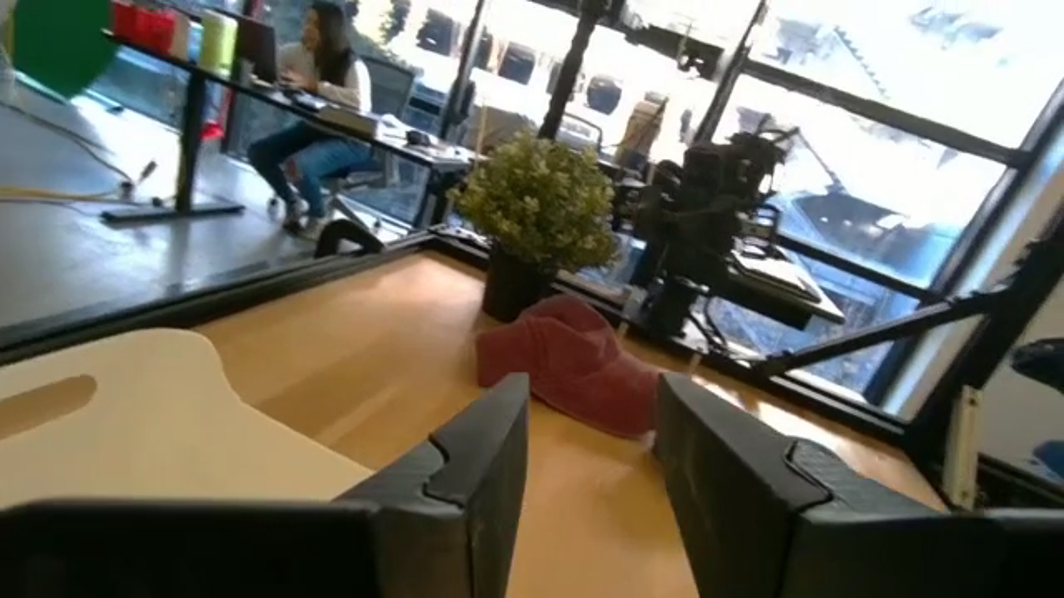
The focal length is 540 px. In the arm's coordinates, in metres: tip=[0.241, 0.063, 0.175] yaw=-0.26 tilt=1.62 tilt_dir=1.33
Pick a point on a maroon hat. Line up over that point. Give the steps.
Maroon hat: pixel (559, 346)
Spot straight below the gripper: below the image
Gap right in the image ≈ 0.058 m
Gap up in the image ≈ 0.381 m
Image right, in the arm's axes = (cos(yaw), sin(yaw)) = (cos(-0.26), sin(-0.26)) = (0.966, -0.257)
Image up, in the arm's axes = (-sin(yaw), cos(yaw)) = (0.257, 0.966)
Move = gap right × image right + gap up × image up = 0.058 × (0.966, -0.257) + 0.381 × (0.257, 0.966) = (0.154, 0.353) m
Goal = tip + move = (0.241, 0.063) + (0.154, 0.353) = (0.395, 0.416) m
Length of the move = √(0.154² + 0.353²) = 0.385 m
Lined up to begin with (within 0.02 m)? 0.385 ≥ 0.02, so no
